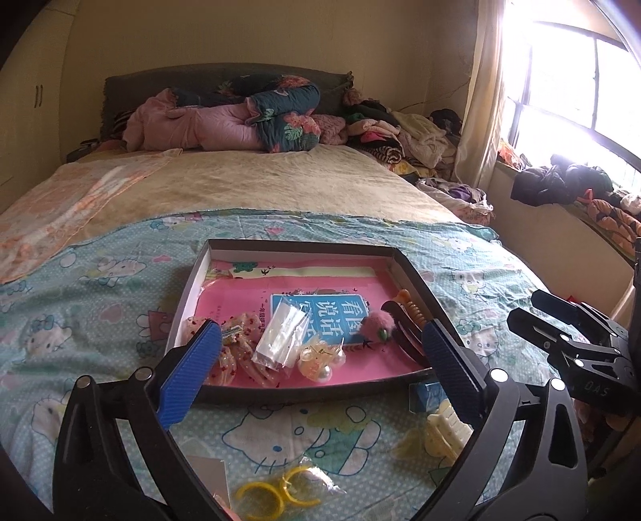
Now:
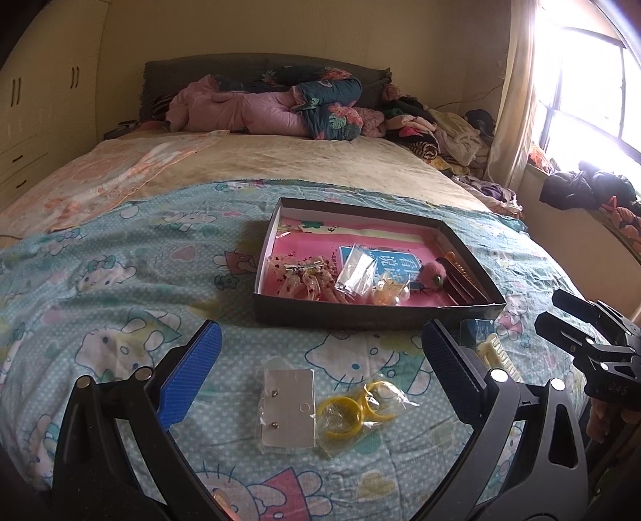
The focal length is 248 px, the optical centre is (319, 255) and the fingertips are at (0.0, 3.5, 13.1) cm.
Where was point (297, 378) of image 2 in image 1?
[209, 468]
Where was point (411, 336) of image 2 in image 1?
[346, 408]
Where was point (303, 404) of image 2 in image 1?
[218, 492]
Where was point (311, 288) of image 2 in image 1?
[224, 365]
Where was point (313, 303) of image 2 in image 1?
[222, 388]
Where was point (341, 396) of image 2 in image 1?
[260, 482]
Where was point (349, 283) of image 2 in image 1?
[272, 352]
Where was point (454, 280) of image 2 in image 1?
[406, 329]
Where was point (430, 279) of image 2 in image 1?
[374, 332]
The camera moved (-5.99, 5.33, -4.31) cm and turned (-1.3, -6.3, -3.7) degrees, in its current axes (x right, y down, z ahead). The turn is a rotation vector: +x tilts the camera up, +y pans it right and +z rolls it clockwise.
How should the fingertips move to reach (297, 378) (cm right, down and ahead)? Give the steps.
Same point in image 1: (209, 468)
Lens distortion: too large to triangulate
Depth ≈ 17.2 cm
Right of the camera ≈ -1.7 cm
Down from the camera ≈ 9.5 cm
From the fingertips = (right, down, depth) - fingertips = (-1.7, 9.5, 17.2) - (0.0, 3.5, 13.1) = (-1.7, 6.0, 4.1) cm
Between the fingers? no
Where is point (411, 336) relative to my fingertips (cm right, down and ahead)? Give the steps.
Same point in image 1: (346, 408)
Lens distortion: too large to triangulate
Depth ≈ 24.1 cm
Right of the camera ≈ 9.7 cm
Down from the camera ≈ 8.7 cm
From the fingertips = (right, down, depth) - fingertips = (9.7, 8.7, 24.1) - (0.0, 3.5, 13.1) = (9.7, 5.2, 11.0) cm
Between the fingers? no
